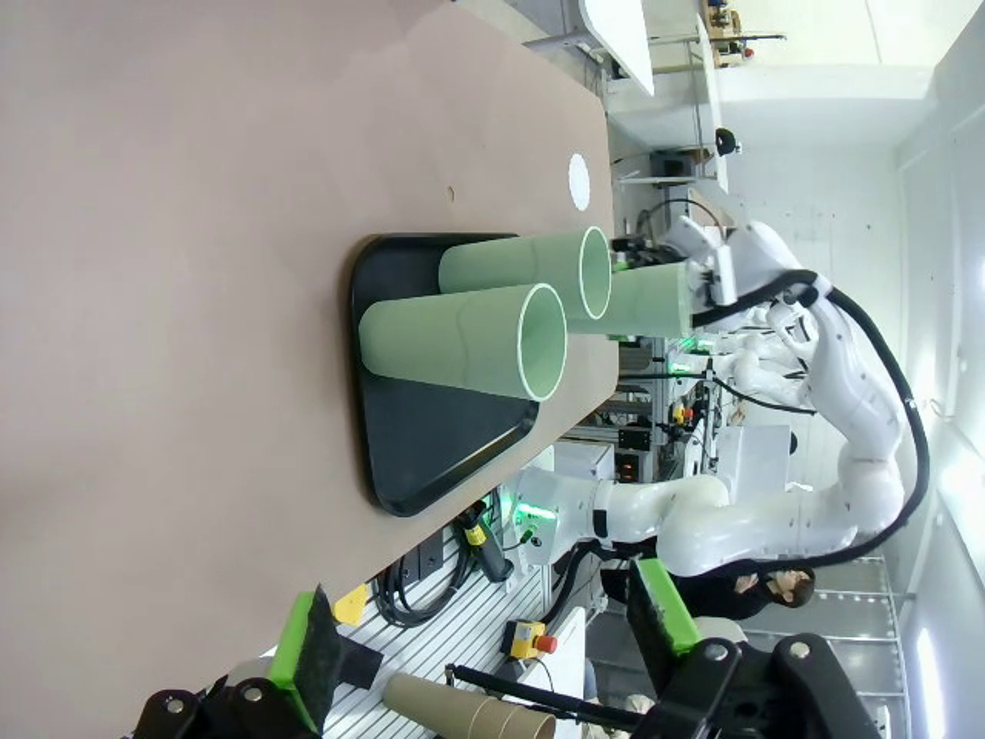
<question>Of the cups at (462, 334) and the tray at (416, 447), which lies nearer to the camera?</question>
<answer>the cups</answer>
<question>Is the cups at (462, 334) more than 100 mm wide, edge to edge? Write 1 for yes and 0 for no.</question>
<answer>0</answer>
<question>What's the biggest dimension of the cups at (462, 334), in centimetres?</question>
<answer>17.1 cm</answer>
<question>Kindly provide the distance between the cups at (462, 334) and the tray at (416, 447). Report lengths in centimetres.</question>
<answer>17.7 cm</answer>
